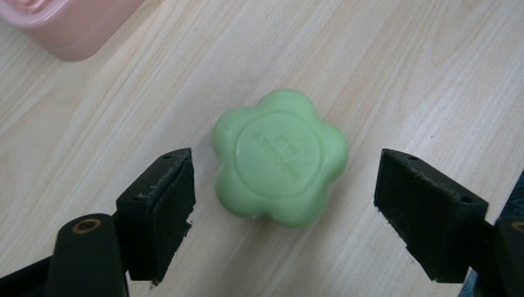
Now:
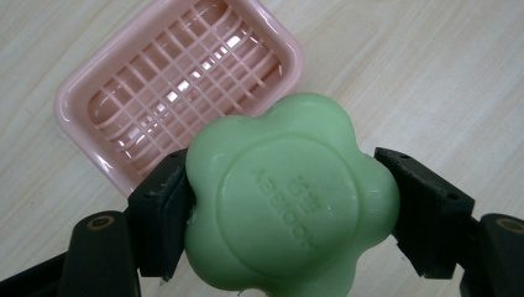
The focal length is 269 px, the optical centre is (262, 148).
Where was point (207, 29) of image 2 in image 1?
out of view
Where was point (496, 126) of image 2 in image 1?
out of view
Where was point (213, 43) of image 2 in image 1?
out of view
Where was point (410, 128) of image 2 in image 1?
out of view
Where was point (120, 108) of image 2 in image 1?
out of view
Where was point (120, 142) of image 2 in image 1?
out of view
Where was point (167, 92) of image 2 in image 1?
out of view
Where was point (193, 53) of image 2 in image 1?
out of view
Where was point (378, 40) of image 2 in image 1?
out of view
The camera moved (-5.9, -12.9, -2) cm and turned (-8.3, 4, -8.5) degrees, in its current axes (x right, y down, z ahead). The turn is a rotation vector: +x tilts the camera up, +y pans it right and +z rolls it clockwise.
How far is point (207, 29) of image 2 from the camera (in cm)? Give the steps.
Same point in image 1: out of view, so can't triangulate
Depth ≈ 16.1 cm
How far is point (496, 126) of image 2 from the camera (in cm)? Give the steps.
Same point in image 1: out of view, so can't triangulate
Depth ≈ 18.0 cm
